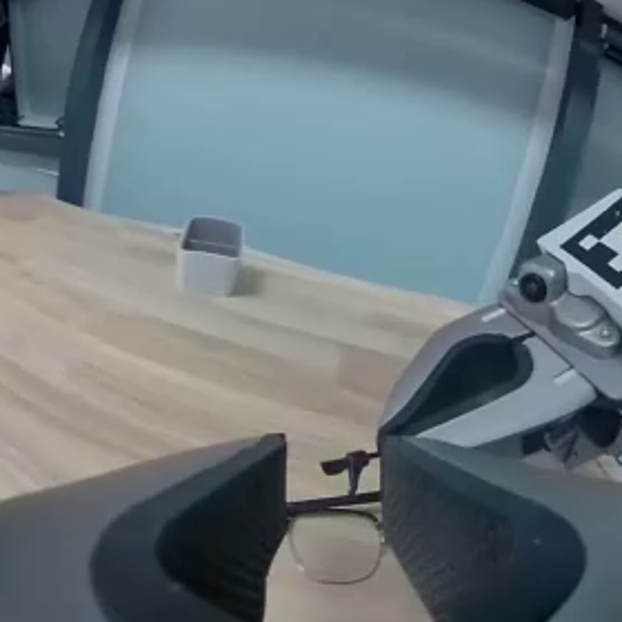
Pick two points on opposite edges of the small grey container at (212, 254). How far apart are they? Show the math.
Actual size: about 8.8 cm
Opposite edges: (178, 257), (241, 257)
Apparent size = 241 - 178 = 63 px
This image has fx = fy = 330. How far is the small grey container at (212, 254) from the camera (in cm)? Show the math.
Distance = focal length * actual size / apparent size = 330 * 8.8 / 63 = 46.1 cm
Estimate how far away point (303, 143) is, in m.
1.097
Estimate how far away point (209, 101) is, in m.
1.093
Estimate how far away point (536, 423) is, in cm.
13.2
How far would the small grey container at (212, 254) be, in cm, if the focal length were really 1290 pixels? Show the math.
Distance = focal length * actual size / apparent size = 1290 * 8.8 / 63 = 180.2 cm
